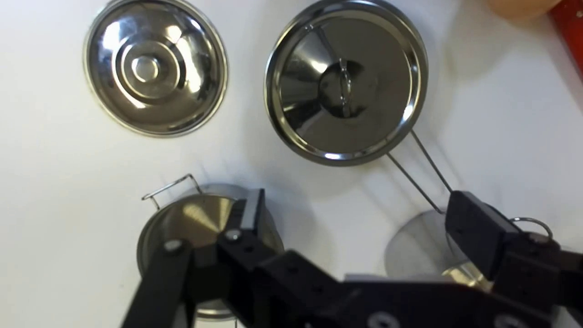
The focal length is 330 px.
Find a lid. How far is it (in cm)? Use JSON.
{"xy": [155, 58], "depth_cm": 21.3}
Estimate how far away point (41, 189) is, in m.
0.245
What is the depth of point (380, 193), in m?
0.250
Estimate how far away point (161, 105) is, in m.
0.224
